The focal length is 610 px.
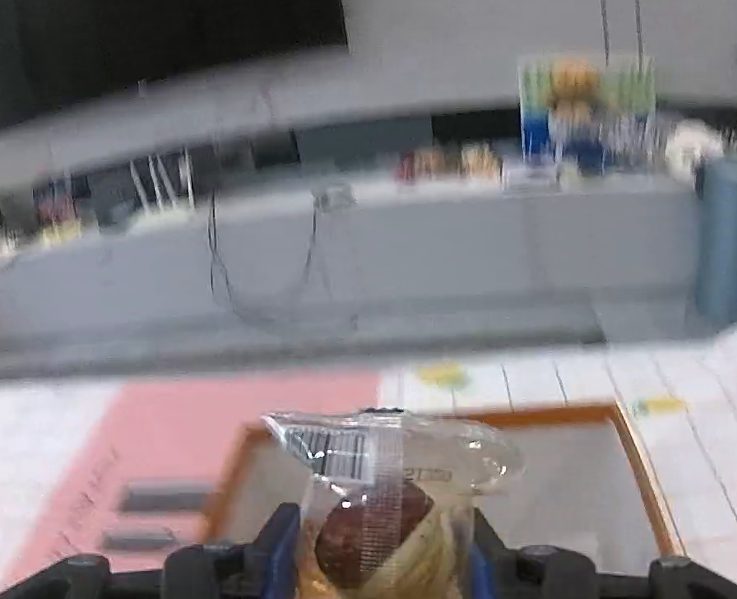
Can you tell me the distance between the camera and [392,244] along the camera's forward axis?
5.054 ft

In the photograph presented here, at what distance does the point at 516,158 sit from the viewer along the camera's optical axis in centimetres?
165.1

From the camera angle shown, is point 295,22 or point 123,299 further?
point 123,299

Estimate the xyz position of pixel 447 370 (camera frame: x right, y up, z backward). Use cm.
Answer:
(6.8, -6.1, -52.9)

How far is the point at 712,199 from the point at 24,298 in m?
1.957

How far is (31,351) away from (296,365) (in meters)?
0.987

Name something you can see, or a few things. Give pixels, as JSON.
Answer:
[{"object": "wrapped round pastry", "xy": [387, 545]}, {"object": "box", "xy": [638, 447]}]

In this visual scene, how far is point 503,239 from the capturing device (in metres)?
1.493

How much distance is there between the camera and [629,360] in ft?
1.651

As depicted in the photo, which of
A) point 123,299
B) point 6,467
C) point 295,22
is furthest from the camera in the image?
point 123,299

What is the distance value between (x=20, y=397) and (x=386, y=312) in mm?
1108

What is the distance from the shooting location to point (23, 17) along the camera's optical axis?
1547mm

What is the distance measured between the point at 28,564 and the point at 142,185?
1611mm

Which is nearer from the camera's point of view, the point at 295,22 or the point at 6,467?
the point at 6,467

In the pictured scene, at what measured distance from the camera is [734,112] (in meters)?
1.508

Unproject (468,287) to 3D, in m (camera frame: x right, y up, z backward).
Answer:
(0.252, 0.032, -1.558)

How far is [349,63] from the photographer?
1.614 metres

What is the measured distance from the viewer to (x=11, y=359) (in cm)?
177.5
